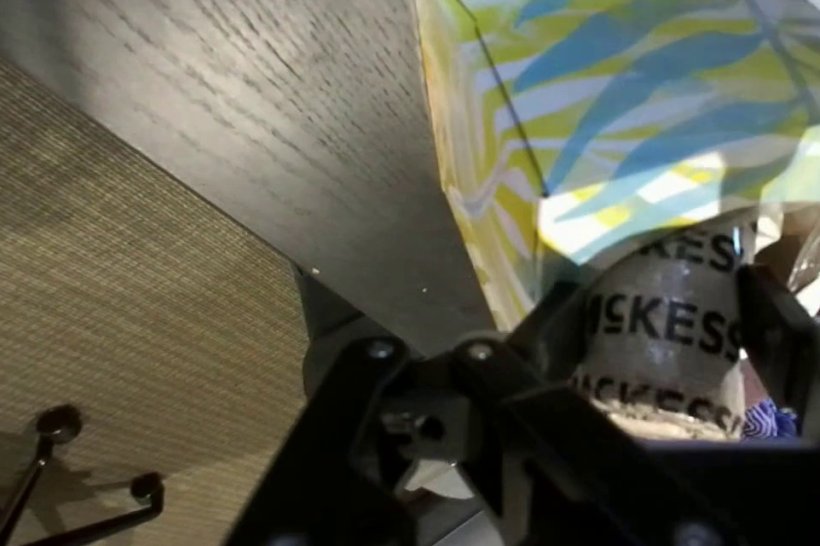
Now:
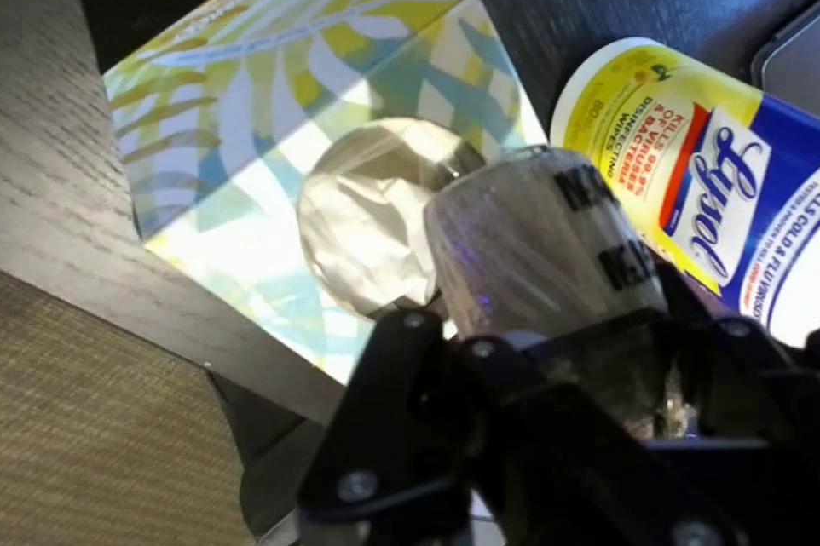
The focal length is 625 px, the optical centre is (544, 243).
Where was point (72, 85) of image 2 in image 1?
out of view
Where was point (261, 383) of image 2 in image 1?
[363, 296]
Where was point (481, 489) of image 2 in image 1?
on the gripper
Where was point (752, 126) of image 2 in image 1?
out of view
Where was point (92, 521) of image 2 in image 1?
[165, 355]
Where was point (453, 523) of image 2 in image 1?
on the gripper
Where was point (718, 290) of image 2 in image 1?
out of view
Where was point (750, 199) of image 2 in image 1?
out of view
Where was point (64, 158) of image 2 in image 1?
out of view
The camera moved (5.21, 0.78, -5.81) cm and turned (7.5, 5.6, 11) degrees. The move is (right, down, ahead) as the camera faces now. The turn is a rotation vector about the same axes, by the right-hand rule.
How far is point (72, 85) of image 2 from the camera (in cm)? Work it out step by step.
Match in image 1: out of view, so can't triangulate
Estimated depth ≈ 24.6 cm
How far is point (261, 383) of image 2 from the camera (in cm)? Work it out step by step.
Match in image 1: (363, 296)
Lens distortion: small
Corrected for the turn = (363, 296) rotated by (-7.5, -5.6, -11) degrees = (312, 425)
Disparity in x = 312 − 261 = 51 px
Pixels from centre = 312 − 544 = -232 px
Depth = (focal length × move right − pixels from centre × move ahead) / disparity = (625 × 5.21 − (-232) × (-5.81)) / 51 = (3256.25 − 1347.92) / 51 = 1908.33 / 51 = 37.4 cm
